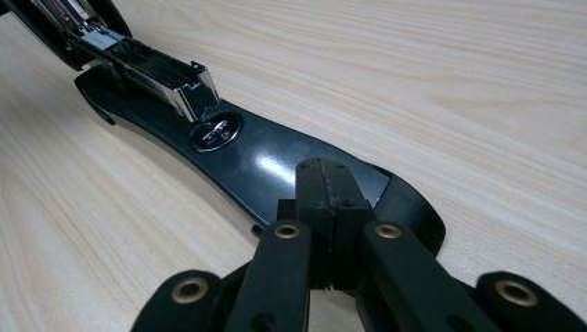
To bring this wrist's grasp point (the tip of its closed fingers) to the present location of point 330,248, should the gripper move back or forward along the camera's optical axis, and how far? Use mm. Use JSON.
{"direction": "back", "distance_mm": 36}

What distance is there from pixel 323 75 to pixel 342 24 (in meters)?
0.06

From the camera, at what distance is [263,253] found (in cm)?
6.3

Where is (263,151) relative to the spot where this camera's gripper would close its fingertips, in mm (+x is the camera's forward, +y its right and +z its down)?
(22, -22, -13)

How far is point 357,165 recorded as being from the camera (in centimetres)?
10.7

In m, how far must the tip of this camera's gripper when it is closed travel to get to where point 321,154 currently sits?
0.01

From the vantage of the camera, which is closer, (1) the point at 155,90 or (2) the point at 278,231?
(2) the point at 278,231

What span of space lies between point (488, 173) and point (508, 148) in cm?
1.8

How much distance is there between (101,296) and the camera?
0.399 ft

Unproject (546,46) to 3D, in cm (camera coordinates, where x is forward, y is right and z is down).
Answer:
(17.1, 14.5, -6.9)

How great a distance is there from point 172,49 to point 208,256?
18.8 cm

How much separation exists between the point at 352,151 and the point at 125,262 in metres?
0.11

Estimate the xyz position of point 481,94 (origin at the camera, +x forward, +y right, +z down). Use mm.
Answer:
(156, 98, -37)

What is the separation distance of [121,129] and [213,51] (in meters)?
0.09

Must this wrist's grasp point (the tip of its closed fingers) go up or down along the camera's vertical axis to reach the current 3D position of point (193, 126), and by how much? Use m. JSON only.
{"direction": "up", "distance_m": 0.026}

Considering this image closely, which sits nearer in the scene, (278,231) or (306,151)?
(278,231)

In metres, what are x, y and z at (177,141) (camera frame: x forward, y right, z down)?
(0.147, -0.056, -0.012)

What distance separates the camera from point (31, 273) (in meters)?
0.13

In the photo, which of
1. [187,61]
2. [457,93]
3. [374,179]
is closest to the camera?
[374,179]

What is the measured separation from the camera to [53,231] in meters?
0.15

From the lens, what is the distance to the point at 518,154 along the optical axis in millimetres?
131

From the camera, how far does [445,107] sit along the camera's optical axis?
15.5cm

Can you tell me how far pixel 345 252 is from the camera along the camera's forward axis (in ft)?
0.25

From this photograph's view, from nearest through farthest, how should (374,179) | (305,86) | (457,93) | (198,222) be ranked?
(374,179)
(198,222)
(457,93)
(305,86)

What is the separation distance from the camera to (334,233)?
2.97 inches

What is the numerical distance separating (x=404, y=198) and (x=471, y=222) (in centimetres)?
3.0

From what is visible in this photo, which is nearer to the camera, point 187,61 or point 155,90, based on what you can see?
point 155,90
